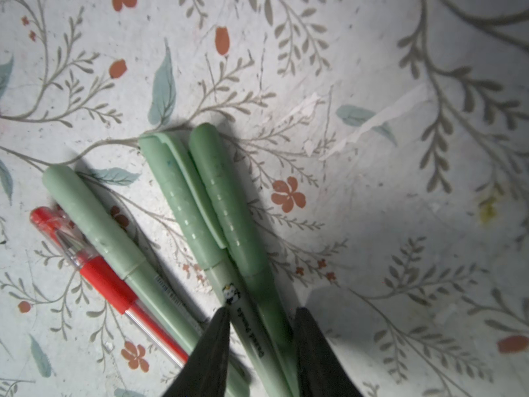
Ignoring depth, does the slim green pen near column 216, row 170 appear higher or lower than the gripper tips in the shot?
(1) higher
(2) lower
1
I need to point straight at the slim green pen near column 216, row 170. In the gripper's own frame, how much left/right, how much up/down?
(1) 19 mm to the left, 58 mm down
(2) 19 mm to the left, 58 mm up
2
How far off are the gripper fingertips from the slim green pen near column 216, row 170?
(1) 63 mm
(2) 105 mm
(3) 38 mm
1
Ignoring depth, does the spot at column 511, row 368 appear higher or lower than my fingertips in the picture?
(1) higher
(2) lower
2
